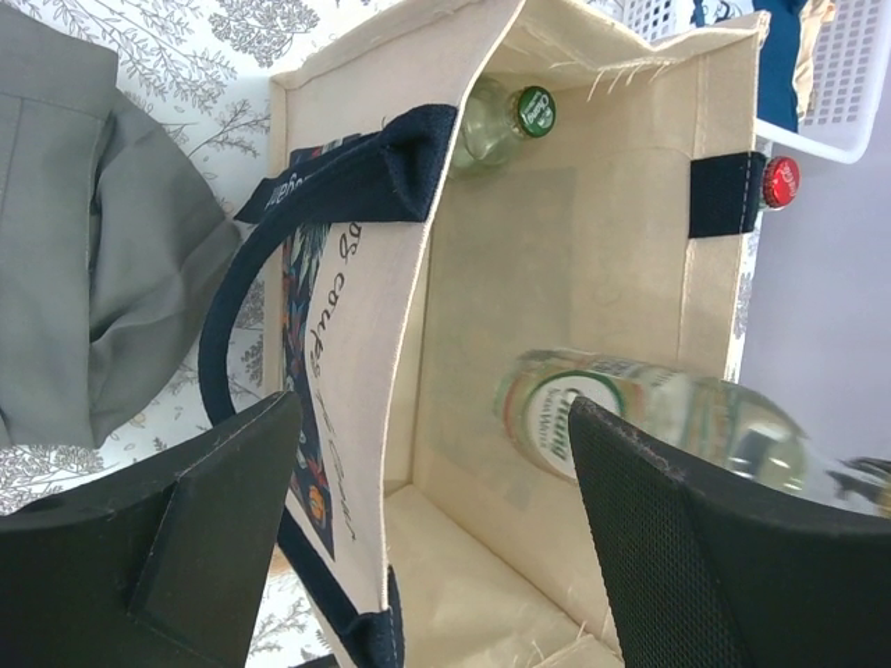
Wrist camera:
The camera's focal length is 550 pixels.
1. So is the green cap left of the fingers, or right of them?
right
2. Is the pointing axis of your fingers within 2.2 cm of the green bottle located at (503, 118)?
nope
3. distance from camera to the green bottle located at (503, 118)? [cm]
30.2 cm
